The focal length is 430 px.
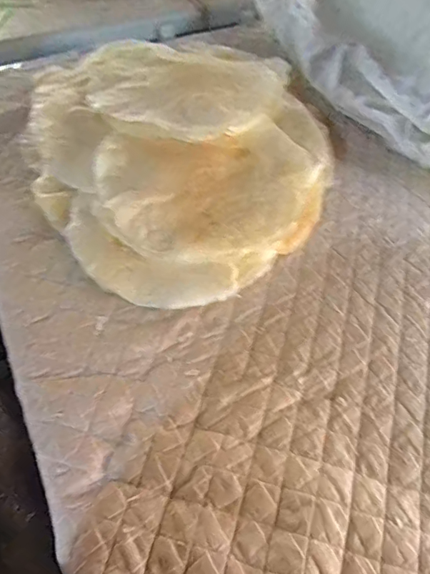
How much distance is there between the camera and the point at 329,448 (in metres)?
0.537

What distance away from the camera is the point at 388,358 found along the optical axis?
61.6 cm

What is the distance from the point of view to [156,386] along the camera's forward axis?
23.56 inches

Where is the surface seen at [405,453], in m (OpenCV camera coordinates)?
(0.250, 0.218, 0.529)

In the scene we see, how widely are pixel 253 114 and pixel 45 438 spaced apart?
2.143 feet

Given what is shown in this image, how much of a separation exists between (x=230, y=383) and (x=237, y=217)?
11.17 inches

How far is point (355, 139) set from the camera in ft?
3.155

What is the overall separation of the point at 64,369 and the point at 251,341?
0.270 metres

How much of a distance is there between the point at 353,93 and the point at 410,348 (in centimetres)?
62.3

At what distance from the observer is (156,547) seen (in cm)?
46.6

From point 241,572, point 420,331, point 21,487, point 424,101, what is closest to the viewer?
point 241,572

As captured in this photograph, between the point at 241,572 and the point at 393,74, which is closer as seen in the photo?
the point at 241,572

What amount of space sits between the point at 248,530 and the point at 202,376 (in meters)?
0.212

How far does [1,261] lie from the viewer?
765 mm

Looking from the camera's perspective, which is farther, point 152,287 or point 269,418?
point 152,287

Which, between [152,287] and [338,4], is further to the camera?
[338,4]

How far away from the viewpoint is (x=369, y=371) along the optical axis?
60.6 cm

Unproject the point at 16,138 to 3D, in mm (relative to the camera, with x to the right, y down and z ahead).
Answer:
(-402, -296, 962)

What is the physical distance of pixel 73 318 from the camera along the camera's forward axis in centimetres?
67.6

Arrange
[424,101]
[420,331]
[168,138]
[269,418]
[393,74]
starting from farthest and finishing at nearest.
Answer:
1. [393,74]
2. [424,101]
3. [168,138]
4. [420,331]
5. [269,418]

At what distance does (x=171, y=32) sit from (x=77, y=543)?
1.279m

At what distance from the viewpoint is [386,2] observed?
3.731ft

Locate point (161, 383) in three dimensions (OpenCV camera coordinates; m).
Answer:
(-0.074, 0.137, 0.602)
